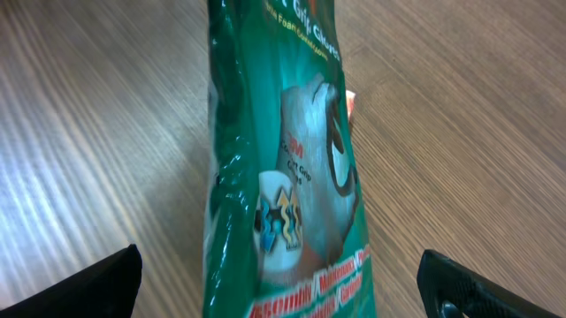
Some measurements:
> how much do we shift the wrist sideways to center the fingers on the pack
In m, please.
right: 0.003
